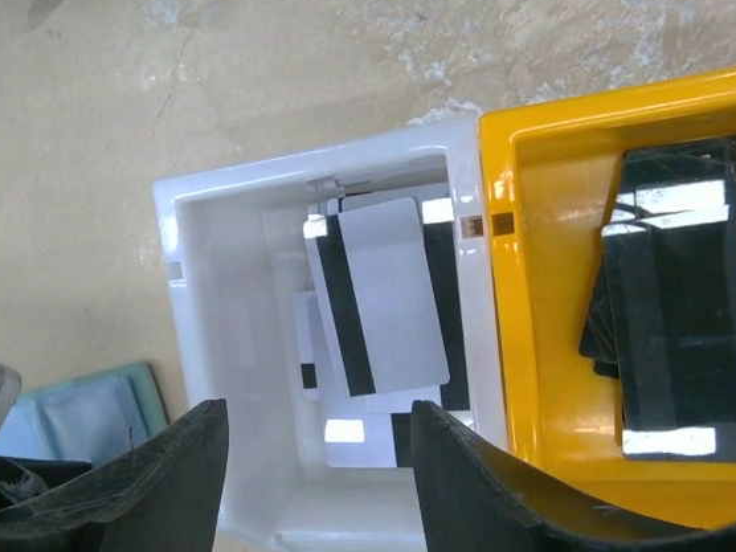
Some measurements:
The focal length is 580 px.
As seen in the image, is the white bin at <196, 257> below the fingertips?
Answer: No
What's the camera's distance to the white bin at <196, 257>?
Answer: 22.3 cm
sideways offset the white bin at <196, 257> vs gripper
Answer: Left: 4.7 cm
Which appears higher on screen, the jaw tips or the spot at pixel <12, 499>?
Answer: The jaw tips
